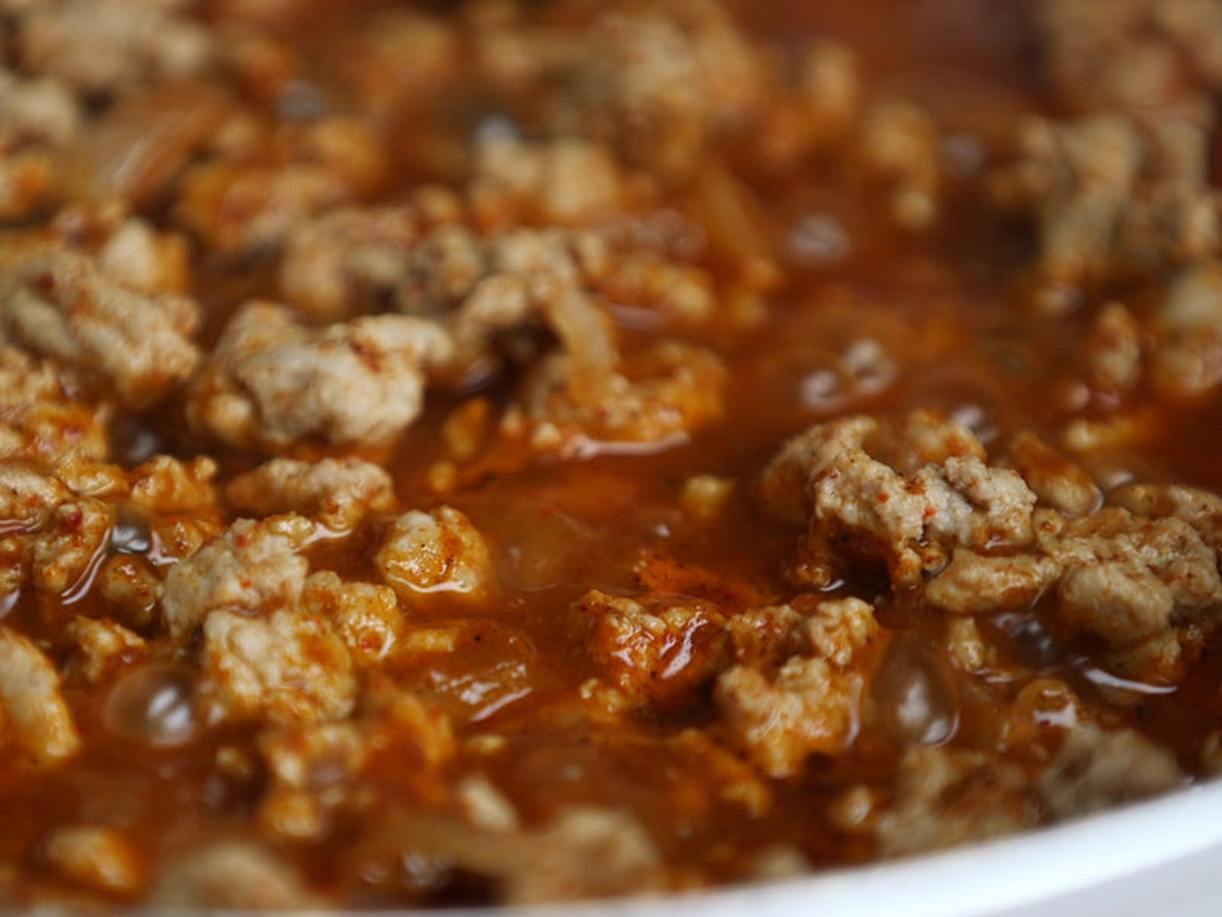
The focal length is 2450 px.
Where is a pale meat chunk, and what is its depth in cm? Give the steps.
Location: (893, 497)
Edge pixels: (759, 491), (1033, 505)
Apparent size = sqrt((1033 - 759)**2 + (505 - 491)**2) = 274 px
Real size ~ 2.4 cm
Distance from the camera = focal length * real size / apparent size = 2450 * 2.4 / 274 = 21.5 cm
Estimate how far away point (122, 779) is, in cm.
19.5
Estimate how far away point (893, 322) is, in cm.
24.3
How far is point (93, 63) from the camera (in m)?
0.26
